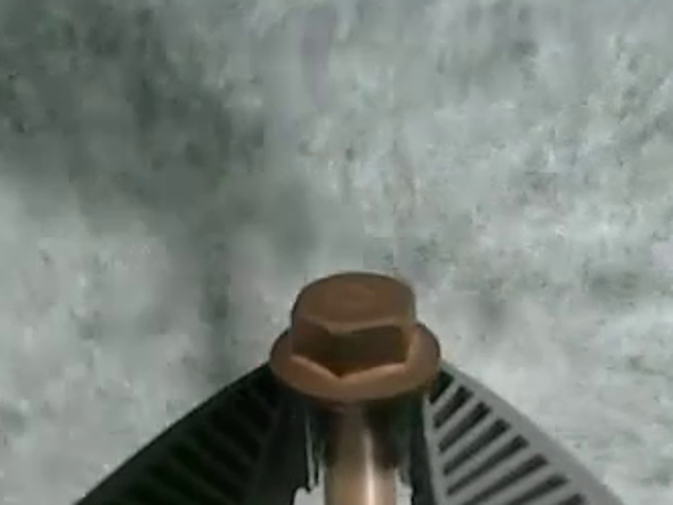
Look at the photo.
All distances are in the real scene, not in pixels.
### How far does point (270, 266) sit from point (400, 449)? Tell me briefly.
From point (400, 449) to point (270, 266) it is 42 mm.

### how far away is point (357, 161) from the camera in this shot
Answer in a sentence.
Seen from the camera, point (357, 161) lies at a depth of 136 mm.

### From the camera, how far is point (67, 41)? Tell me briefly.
The camera is separated from point (67, 41) by 132 mm.

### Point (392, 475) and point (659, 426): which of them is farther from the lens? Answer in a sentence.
Looking at point (392, 475) and point (659, 426), the one further back is point (659, 426).

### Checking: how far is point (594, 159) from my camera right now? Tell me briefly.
The distance from the camera to point (594, 159) is 134 mm.

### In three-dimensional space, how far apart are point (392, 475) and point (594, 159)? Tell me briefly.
Straight-line distance, point (392, 475) to point (594, 159): 55 mm.

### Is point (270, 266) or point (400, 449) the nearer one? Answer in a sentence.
Between point (270, 266) and point (400, 449), the one closer to the camera is point (400, 449).

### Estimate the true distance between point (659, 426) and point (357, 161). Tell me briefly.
The estimated distance from point (357, 161) to point (659, 426) is 69 mm.

